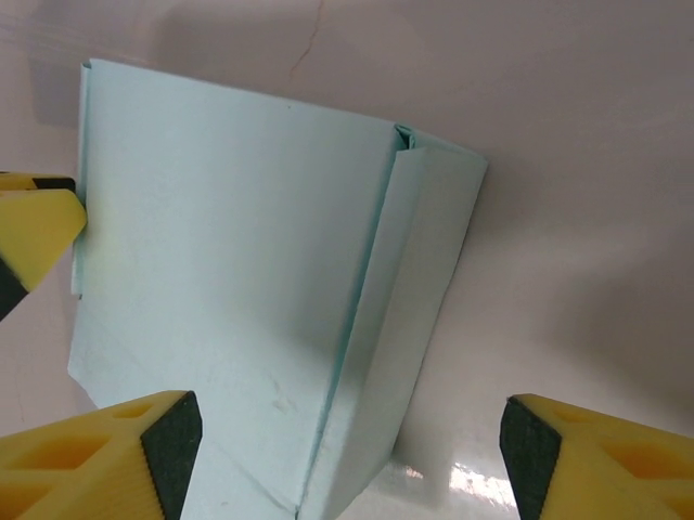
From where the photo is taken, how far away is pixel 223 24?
6.70 inches

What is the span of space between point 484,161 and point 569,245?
3.0 cm

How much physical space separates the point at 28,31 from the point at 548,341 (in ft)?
1.250

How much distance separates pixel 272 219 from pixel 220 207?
0.021 metres

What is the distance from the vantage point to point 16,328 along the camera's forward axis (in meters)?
0.403

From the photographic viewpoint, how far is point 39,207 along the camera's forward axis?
0.155 meters

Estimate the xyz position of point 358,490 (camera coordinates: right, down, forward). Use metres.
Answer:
(0.004, 0.067, 0.124)

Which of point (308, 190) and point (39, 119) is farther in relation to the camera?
point (39, 119)

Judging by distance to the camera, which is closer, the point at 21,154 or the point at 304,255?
the point at 304,255

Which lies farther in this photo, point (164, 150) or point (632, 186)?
point (164, 150)

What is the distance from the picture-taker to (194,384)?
0.441ft

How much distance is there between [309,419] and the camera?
0.345ft

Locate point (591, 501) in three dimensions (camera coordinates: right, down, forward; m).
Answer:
(0.036, 0.035, 0.061)

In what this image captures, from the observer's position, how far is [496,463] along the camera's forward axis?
4.70 inches

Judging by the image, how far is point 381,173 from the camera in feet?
0.285

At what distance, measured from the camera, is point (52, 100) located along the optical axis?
286mm

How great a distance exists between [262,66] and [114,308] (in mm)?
110

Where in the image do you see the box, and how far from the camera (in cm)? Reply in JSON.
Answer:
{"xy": [218, 272], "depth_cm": 12.2}
